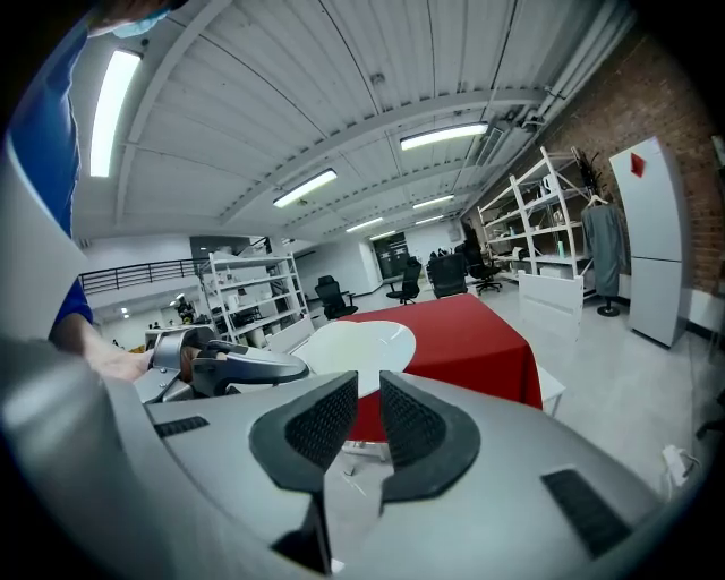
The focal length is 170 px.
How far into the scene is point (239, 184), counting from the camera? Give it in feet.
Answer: 7.2 ft
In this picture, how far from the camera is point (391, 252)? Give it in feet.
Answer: 18.3 ft
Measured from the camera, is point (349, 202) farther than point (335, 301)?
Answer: Yes
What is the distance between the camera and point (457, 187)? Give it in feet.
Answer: 14.7 ft
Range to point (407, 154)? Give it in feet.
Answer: 8.8 ft
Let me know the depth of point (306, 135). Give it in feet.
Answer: 5.7 ft
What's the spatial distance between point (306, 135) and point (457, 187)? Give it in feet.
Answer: 15.3 ft
